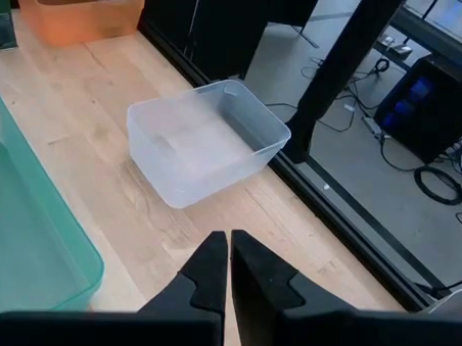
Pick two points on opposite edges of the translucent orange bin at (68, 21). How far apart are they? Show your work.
Actual size ≈ 17.8 cm
Edge pixels: (27, 22), (137, 22)
Size in the image = 137 − 27 = 110 px
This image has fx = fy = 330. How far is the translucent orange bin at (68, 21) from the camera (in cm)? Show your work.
Distance = focal length × actual size / size in the image = 330 × 17.8 / 110 = 53.4 cm
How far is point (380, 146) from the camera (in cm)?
209.9
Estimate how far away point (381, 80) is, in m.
2.676
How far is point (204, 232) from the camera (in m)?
0.384
